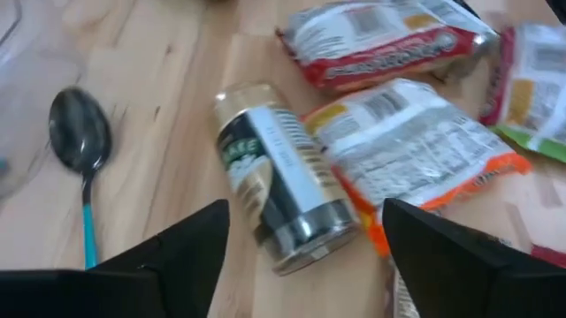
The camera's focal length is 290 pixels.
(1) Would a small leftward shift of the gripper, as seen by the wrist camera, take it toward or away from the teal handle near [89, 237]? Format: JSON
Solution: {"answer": "toward"}
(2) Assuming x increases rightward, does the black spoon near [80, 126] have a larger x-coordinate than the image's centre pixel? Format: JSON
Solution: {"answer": "no"}
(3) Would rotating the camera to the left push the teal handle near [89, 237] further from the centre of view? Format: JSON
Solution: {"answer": "no"}
